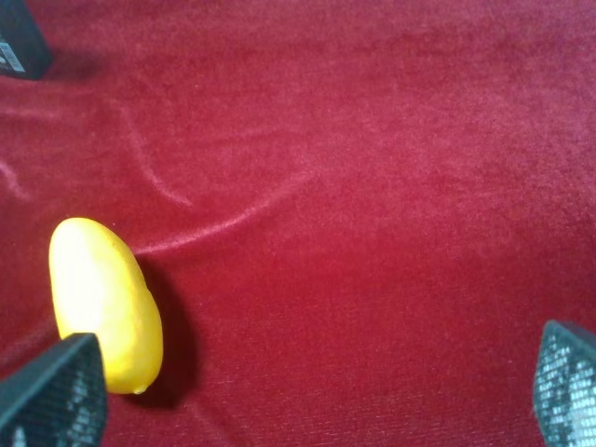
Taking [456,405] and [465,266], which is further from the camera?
[465,266]

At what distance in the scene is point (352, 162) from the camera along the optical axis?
0.453 metres

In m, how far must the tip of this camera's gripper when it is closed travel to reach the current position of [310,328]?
0.263

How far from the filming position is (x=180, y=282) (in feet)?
1.326

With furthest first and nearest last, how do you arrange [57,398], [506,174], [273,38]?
[273,38], [506,174], [57,398]

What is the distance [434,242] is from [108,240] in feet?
0.743

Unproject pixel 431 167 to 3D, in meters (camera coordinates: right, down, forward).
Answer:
(0.107, -0.047, 0.445)

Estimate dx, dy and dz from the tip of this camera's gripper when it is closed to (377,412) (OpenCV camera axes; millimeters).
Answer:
(45, 83, 228)

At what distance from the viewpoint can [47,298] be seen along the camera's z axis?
0.404 m

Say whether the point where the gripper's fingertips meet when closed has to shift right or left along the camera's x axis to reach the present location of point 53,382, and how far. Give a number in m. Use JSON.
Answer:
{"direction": "left", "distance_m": 0.046}

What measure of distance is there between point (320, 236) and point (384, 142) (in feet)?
0.337

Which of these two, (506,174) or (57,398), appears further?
(506,174)

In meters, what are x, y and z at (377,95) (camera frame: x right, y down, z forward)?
(0.071, -0.114, 0.491)

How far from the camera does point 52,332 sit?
38.9 cm

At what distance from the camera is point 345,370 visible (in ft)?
1.189

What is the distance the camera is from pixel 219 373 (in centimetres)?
36.7

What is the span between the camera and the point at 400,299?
386 mm

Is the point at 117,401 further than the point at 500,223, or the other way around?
the point at 500,223

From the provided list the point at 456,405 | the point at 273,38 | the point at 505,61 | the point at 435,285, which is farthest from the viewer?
the point at 273,38

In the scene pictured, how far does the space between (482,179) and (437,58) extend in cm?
13.8

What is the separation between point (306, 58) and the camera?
52.2 cm

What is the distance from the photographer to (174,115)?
0.492 m

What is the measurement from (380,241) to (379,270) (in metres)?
0.024

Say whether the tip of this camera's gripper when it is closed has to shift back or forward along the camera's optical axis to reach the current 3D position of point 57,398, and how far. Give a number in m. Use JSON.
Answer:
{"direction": "back", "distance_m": 0.021}

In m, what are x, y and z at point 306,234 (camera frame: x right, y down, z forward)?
(0.008, 0.006, 0.419)

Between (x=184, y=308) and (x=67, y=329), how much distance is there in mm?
81

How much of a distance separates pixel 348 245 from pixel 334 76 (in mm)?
176
